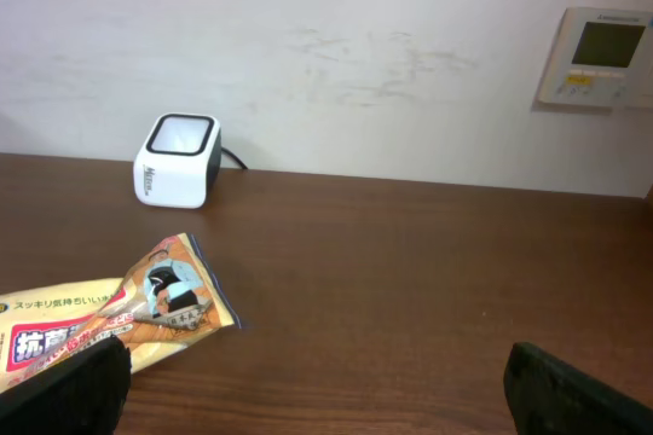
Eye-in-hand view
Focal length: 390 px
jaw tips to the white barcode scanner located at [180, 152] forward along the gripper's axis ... 40.6 centimeters
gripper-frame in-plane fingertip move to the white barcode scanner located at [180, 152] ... 17.2 centimeters left, 6.0 centimeters down
